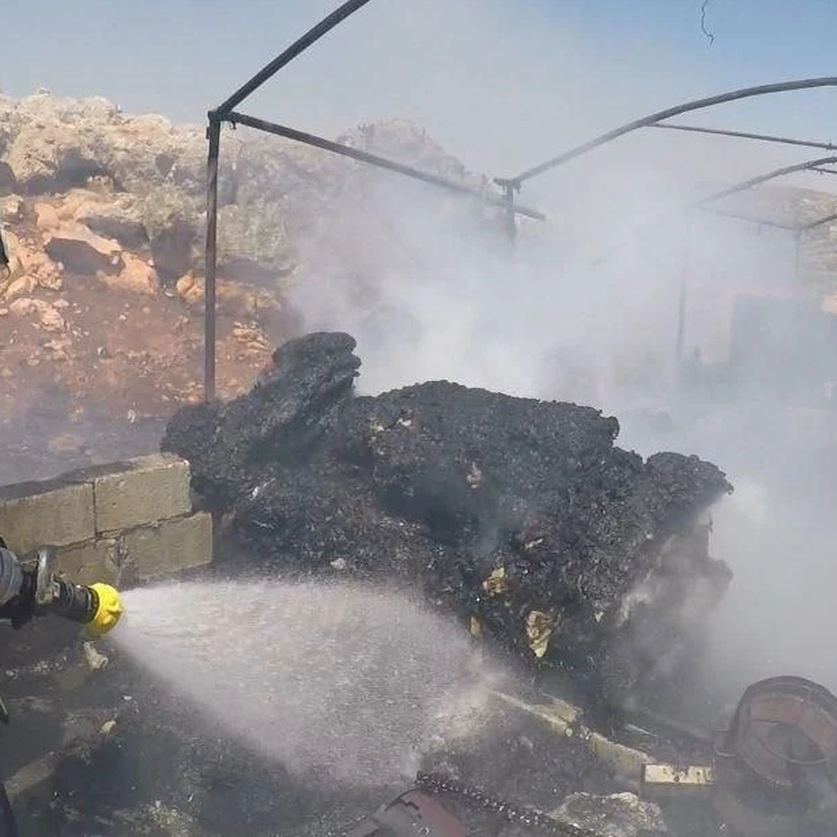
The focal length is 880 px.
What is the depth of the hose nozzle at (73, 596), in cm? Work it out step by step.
Edge pixels: (25, 563), (122, 614)
Real span: about 34.3 cm
Apparent span = sqrt((122 - 25)^2 + (614 - 563)^2) = 110 px
Depth = focal length * real span / apparent span = 880 * 34.3 / 110 = 274.4 cm
